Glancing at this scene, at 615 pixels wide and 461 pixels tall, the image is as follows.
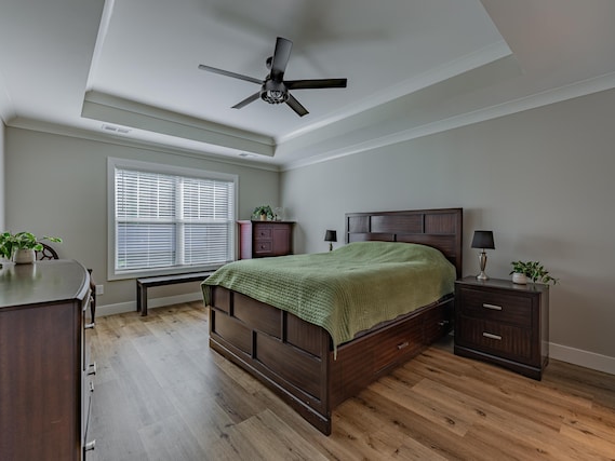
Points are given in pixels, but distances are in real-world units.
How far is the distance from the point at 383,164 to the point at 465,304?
2.31 metres

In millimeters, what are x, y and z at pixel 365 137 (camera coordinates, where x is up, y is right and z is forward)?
(1331, 837, 4305)

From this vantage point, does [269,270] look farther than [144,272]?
No

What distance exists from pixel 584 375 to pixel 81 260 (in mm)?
5816

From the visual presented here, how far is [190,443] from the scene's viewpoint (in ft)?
5.92

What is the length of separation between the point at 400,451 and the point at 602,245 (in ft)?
8.45

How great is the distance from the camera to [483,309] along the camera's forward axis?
9.29 ft

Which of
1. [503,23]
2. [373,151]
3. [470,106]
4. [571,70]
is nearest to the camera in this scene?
[503,23]

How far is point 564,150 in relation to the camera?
9.44 feet

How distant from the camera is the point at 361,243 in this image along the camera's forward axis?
4177 millimetres

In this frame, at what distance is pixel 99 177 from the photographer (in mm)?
4321

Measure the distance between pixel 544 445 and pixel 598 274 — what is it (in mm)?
1766

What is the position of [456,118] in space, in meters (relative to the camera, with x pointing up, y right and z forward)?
(1.34, 1.78, 3.57)

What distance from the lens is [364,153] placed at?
4714 millimetres

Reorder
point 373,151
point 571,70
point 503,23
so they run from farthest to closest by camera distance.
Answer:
1. point 373,151
2. point 571,70
3. point 503,23

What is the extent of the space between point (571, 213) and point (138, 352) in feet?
14.6

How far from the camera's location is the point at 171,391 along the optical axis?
2.37 metres

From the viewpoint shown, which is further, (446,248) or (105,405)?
(446,248)

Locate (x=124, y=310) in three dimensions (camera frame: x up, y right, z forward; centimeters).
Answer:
(-118, -270, 449)

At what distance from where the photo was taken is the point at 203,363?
283 centimetres

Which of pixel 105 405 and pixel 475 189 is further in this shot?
pixel 475 189

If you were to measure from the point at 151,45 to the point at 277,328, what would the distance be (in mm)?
2623

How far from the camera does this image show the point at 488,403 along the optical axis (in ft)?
7.16
